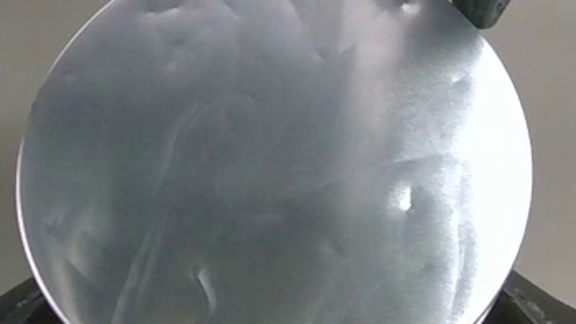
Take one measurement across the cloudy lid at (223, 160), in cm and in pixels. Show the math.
Actual size ≈ 8.2 cm
Edges: (48, 73), (496, 296)
Apparent size = √((496 - 48)² + (296 - 73)²) = 500 px
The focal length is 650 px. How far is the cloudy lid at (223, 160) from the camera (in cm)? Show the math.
Depth = focal length × actual size / apparent size = 650 × 8.2 / 500 = 10.7 cm
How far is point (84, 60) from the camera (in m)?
0.112
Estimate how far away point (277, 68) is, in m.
0.108
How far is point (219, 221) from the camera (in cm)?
9.8
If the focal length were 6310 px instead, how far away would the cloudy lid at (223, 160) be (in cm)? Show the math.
Depth = focal length × actual size / apparent size = 6310 × 8.2 / 500 = 103.5 cm
